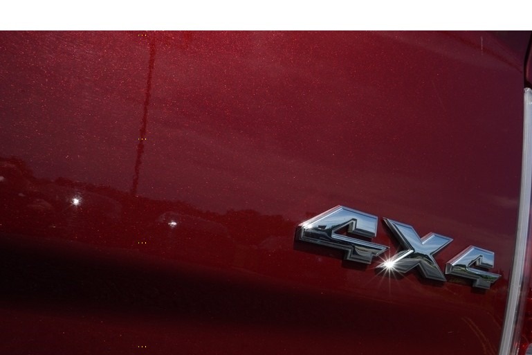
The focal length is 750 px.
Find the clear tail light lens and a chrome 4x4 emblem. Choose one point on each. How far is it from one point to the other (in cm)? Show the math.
Clear tail light lens: at (527, 275), depth ≈ 79.2 cm
Chrome 4x4 emblem: at (410, 242), depth ≈ 77.8 cm
Gap across the image ≈ 13.0 cm
Depth gap = 79.2 − 77.8 = 1.4 cm
Distance = √(gap across the image² + depth gap²) = √(13.0² + 1.4²) = 13.1 cm
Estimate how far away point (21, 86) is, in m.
0.765
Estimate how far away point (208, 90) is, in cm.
77.3
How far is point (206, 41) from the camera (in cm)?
77.4
